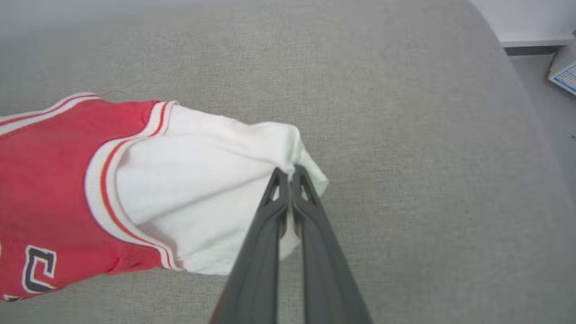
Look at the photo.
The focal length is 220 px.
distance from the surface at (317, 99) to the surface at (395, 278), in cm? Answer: 17.1 cm.
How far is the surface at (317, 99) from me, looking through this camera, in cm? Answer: 21.8 cm.
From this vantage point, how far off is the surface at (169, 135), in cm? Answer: 16.1 cm.
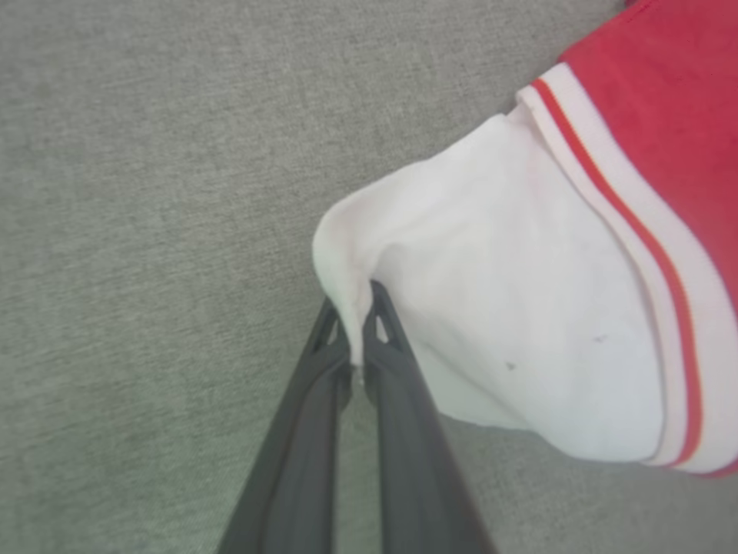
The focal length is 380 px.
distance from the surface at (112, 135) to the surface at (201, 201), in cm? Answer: 3.7 cm.
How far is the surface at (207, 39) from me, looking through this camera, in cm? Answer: 12.5 cm.
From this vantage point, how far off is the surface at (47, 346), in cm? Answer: 10.8 cm.
